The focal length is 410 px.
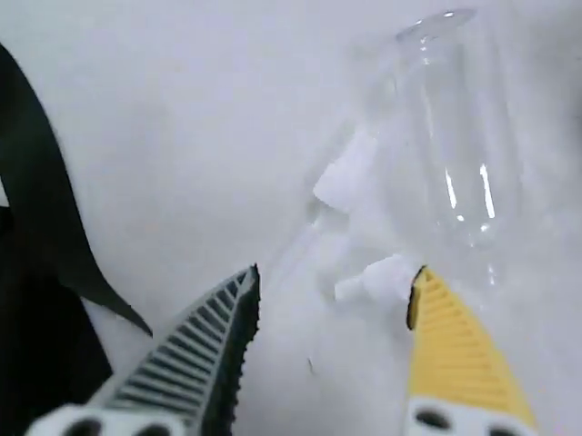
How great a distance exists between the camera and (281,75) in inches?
8.24

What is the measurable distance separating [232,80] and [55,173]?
0.446 ft

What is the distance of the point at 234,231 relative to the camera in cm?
22.9

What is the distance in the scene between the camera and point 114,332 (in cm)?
27.0

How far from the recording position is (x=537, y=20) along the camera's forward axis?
6.85 inches

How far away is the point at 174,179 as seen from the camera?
24.1cm

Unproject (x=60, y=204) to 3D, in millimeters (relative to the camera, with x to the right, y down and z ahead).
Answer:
(-144, -6, 268)

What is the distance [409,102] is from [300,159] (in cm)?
5.9

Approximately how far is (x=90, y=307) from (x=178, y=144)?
12.2 cm

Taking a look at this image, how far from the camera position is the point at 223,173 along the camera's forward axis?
0.229 meters

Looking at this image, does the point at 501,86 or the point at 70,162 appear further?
the point at 70,162

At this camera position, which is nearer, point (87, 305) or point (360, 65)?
point (360, 65)

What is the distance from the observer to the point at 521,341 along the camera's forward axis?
0.650 ft

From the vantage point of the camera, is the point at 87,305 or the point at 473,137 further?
the point at 87,305

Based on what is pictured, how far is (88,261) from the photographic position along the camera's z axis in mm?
272

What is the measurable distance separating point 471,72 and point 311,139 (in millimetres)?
78

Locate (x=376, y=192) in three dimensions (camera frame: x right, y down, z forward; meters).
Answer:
(0.046, -0.011, 0.204)

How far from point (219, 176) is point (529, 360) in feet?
0.594

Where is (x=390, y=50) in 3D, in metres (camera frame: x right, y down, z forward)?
(0.050, -0.076, 0.193)

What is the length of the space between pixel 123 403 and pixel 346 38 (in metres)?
0.178

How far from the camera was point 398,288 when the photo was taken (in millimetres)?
208
